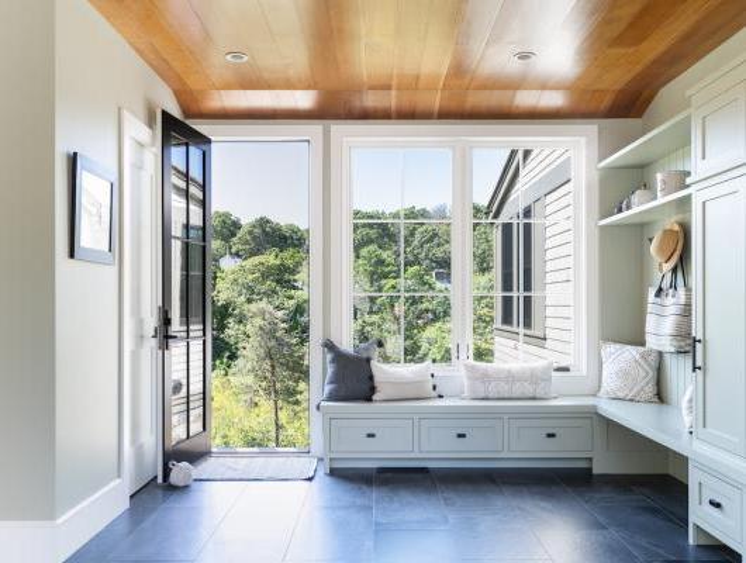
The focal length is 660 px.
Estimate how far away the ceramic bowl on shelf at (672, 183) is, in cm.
406.6
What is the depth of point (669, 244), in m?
4.281
